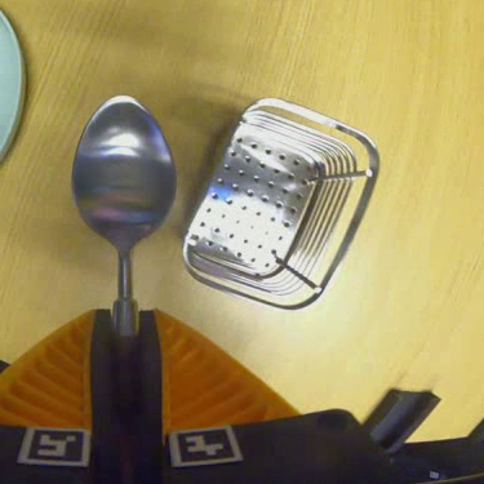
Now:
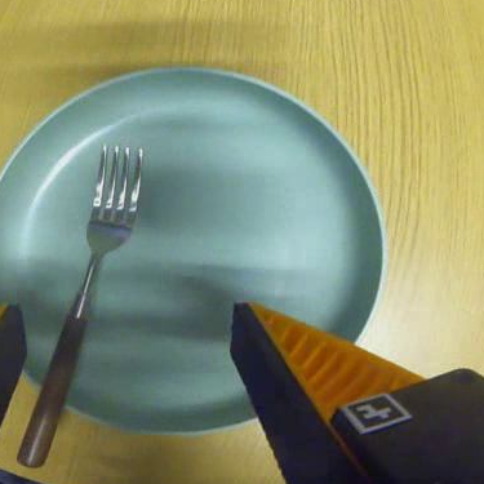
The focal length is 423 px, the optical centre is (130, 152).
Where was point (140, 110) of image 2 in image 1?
out of view
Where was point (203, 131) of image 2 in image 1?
out of view
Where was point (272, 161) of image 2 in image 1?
out of view
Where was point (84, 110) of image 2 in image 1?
out of view
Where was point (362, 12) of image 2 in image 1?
out of view
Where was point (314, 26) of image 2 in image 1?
out of view
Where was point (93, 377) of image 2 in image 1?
out of view
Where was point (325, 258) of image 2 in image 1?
out of view
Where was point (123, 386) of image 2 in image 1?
out of view
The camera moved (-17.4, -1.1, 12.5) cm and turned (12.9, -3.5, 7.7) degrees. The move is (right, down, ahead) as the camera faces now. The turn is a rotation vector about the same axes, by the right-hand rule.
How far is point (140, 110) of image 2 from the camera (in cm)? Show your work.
Same point in image 1: out of view, so can't triangulate
Estimated depth ≈ 23.1 cm
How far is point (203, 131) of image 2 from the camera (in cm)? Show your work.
Same point in image 1: out of view, so can't triangulate
Estimated depth ≈ 22.4 cm
